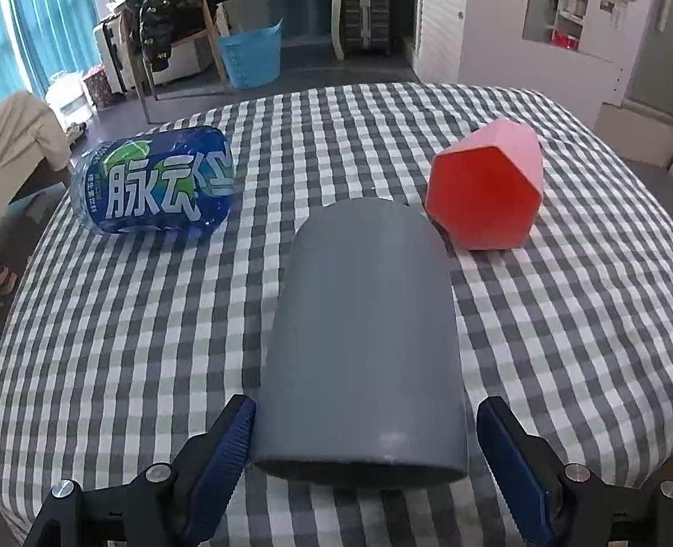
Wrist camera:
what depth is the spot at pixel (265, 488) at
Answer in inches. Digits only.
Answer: 5.1
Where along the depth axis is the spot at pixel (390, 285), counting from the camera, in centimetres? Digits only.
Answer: 10.9
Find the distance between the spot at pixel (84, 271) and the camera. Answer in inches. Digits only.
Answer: 8.8
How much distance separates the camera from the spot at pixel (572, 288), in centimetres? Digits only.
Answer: 18.3
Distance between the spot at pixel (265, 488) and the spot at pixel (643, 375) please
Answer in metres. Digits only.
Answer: 0.207
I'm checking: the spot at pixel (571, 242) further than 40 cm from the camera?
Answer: No.
